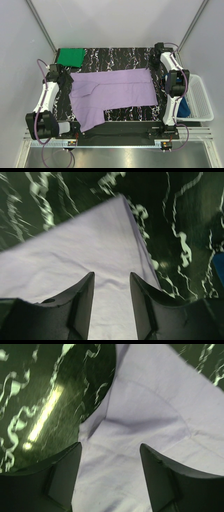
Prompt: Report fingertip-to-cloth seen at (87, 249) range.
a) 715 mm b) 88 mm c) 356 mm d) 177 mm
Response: b)

